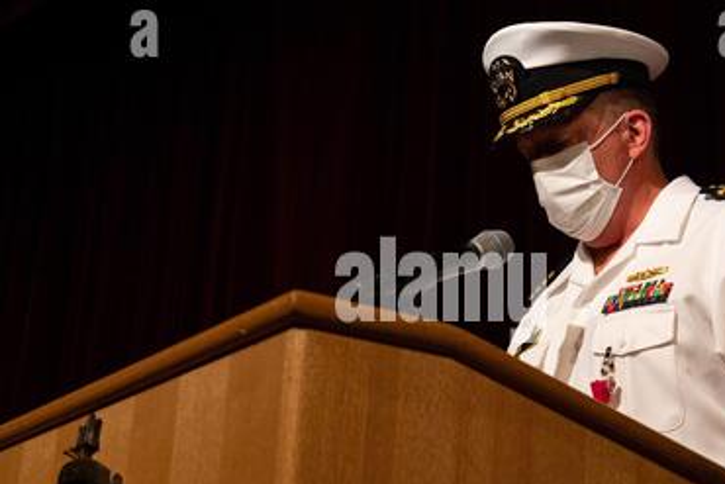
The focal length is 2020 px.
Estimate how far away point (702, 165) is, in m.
3.525
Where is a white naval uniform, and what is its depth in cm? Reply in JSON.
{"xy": [702, 330], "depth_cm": 266.8}
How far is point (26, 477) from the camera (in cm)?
220.1
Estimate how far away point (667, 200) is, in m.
2.894
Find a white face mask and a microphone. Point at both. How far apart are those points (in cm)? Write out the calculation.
White face mask: at (577, 189), depth ≈ 292.7 cm
Microphone: at (459, 263), depth ≈ 245.3 cm
Offset in the image plane ≈ 21.2 cm
Depth offset = 292.7 - 245.3 = 47.4 cm
Distance = √(offset in the image plane² + depth offset²) = √(21.2² + 47.4²) = 51.9 cm
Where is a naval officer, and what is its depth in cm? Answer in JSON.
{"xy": [675, 277], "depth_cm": 274.4}
